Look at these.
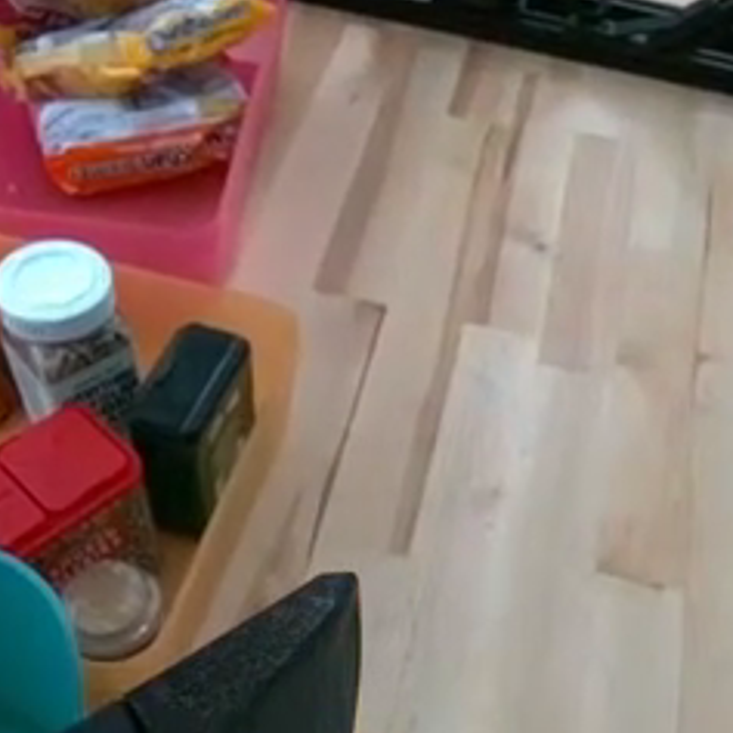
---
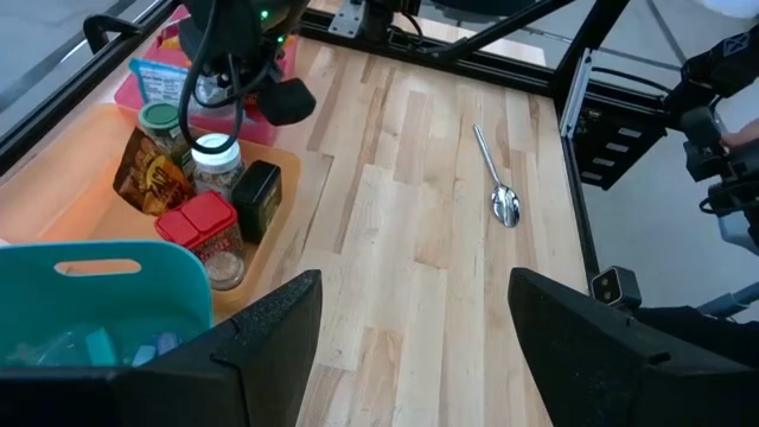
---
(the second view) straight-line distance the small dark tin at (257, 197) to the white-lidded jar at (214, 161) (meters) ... 0.053
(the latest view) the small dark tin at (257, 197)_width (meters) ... 0.053
